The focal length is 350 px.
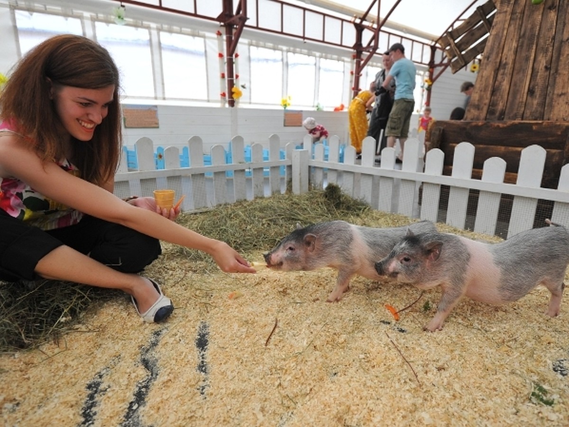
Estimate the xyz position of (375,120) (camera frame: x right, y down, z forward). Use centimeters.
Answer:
(143, -146, 544)

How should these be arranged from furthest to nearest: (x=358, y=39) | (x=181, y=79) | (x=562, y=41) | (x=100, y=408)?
1. (x=358, y=39)
2. (x=181, y=79)
3. (x=562, y=41)
4. (x=100, y=408)

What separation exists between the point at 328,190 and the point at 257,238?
0.98 m

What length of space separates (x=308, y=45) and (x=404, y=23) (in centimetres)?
340

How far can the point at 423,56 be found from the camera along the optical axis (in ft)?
37.6

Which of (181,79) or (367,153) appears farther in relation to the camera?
(181,79)

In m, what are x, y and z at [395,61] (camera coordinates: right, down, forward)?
(1.57, -2.14, 4.92)

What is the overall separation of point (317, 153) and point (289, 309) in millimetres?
2423

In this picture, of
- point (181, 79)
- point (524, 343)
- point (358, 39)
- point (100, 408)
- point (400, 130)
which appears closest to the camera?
point (100, 408)

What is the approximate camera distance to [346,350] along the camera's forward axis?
1403 millimetres

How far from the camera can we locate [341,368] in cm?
130

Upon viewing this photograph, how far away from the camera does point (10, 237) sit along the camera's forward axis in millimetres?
1448

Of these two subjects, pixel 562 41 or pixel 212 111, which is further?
pixel 212 111

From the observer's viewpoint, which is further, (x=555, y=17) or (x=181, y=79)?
(x=181, y=79)

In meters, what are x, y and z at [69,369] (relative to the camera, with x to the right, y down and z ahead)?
(-0.82, 0.60, 1.34)

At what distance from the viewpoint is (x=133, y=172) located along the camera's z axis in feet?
9.45

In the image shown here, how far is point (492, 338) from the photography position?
147 cm

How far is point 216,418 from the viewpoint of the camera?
111 centimetres

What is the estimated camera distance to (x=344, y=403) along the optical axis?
1.15m

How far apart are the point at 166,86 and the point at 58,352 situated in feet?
20.1

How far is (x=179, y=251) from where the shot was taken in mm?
2422

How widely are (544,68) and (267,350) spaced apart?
127 inches

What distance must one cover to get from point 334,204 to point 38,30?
5.38 meters
